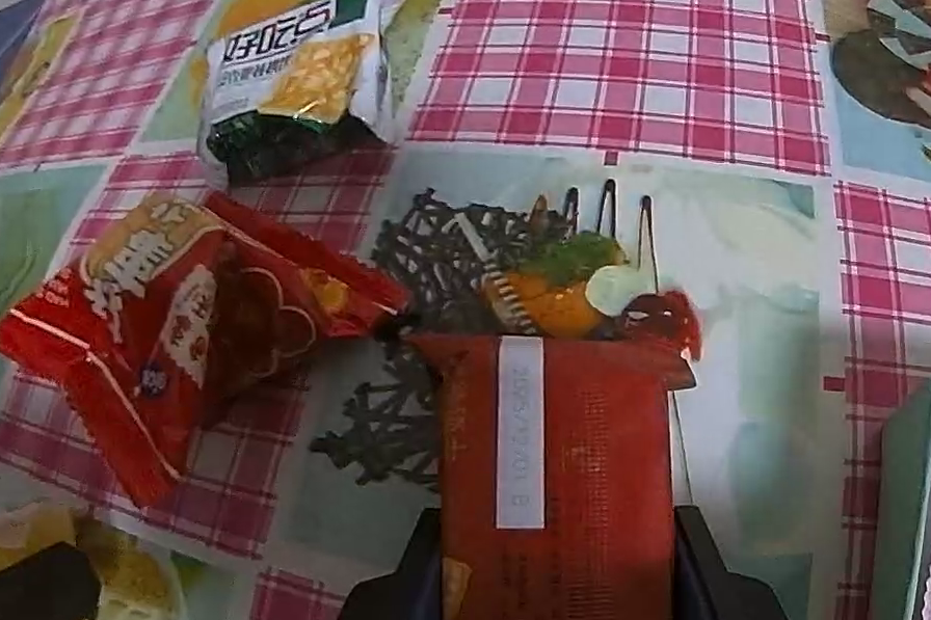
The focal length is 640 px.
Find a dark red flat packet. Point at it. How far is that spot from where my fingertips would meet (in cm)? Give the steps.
Where the fingertips would meet: pixel (557, 533), depth ≈ 12.9 cm
Dark red flat packet: pixel (558, 458), depth ≈ 10.7 cm
Forward = object depth − fingertip depth = 10.7 − 12.9 = -2.2 cm
Right of the fingertips ≈ 0.0 cm
Down from the fingertips ≈ -1.9 cm
Straight-line distance = √(forward² + right² + down²) = √((-2.2)² + 0.0² + (-1.9)²) = 2.9 cm
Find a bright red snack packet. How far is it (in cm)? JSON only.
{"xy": [179, 322], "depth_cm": 10.3}
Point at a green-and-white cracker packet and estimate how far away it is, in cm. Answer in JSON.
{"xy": [303, 83], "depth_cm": 15.7}
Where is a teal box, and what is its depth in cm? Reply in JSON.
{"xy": [916, 458], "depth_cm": 9.9}
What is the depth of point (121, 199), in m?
0.184
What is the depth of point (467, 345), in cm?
11.5
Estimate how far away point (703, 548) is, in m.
0.100
